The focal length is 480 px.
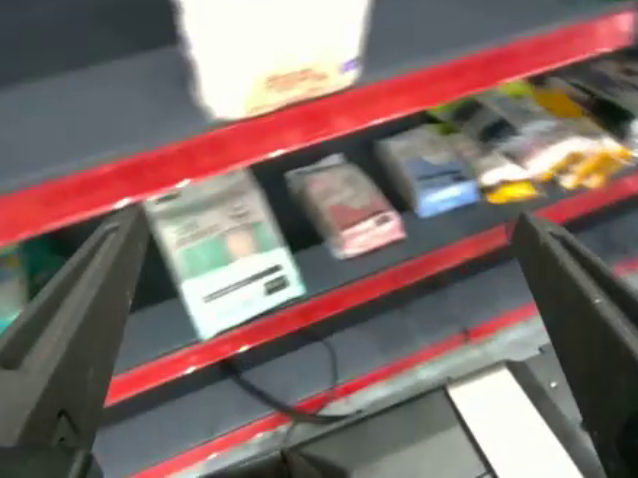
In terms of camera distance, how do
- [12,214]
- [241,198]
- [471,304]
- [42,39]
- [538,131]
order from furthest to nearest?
[471,304], [538,131], [241,198], [42,39], [12,214]

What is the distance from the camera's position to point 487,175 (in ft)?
2.956

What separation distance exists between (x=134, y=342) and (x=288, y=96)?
455 millimetres

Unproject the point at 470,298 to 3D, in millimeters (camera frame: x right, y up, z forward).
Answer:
(380, -152, 1231)

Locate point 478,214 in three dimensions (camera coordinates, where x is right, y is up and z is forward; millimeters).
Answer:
(297, 45, 911)

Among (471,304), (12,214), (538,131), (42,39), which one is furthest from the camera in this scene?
(471,304)

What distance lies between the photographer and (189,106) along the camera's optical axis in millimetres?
434

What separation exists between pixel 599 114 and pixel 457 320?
557mm

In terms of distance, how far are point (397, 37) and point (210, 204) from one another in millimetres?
355

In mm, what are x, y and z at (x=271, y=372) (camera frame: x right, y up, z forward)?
(-113, -311, 1100)

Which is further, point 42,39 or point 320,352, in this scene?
point 320,352

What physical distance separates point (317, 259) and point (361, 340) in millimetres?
424

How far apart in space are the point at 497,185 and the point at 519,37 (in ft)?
1.478

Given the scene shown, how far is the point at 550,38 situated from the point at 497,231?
1.418ft

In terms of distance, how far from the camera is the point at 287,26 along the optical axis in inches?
14.30

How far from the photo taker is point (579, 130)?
3.207 feet

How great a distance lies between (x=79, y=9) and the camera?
0.520 metres

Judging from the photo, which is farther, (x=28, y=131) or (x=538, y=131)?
(x=538, y=131)

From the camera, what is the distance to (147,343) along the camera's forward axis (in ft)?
2.248

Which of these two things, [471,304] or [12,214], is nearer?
[12,214]

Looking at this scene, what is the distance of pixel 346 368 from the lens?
1.127 metres

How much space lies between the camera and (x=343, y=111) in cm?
45.7

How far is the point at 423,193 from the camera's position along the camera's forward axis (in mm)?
860
